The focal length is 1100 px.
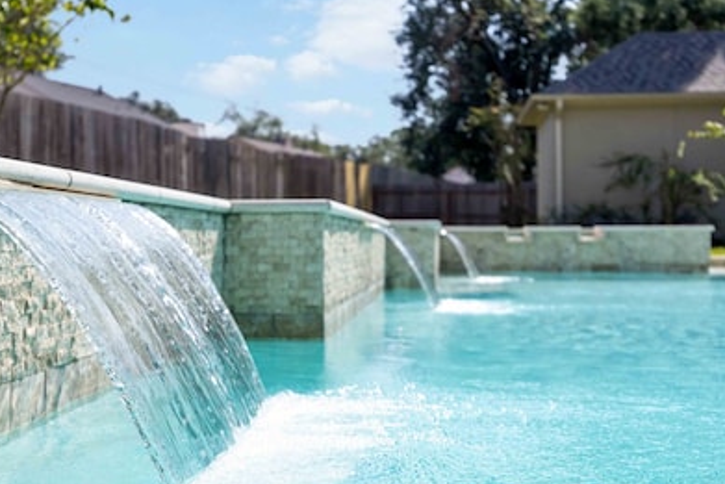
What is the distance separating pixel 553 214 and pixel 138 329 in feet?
58.4

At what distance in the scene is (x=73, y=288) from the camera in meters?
3.67

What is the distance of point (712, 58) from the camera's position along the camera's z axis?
2136 cm

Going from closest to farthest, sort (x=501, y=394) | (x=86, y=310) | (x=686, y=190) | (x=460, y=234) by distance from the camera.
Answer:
(x=86, y=310), (x=501, y=394), (x=460, y=234), (x=686, y=190)

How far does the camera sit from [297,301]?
7.42 meters

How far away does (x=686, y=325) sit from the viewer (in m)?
8.71

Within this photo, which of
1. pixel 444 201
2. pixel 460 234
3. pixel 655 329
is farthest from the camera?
pixel 444 201

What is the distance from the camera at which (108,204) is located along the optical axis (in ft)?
16.4

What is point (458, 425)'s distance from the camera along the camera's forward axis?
179 inches

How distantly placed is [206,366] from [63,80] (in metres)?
27.2

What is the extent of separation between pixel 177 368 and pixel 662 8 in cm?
2398

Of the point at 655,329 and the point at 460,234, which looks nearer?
the point at 655,329

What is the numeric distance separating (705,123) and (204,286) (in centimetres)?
1677

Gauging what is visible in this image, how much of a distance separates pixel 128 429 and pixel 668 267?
485 inches

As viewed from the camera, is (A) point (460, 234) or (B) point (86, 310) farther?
(A) point (460, 234)

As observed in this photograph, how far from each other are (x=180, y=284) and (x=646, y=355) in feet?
10.5

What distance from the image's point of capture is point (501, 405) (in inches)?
199

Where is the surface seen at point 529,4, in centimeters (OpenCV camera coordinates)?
(427, -609, 2836)

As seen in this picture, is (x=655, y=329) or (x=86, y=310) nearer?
(x=86, y=310)

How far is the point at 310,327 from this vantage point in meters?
7.42

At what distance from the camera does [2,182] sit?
4076 mm

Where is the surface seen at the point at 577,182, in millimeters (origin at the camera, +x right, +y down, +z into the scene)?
(4094, -1131, 21114)

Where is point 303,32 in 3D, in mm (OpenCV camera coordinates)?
(-1811, -6379, 33338)
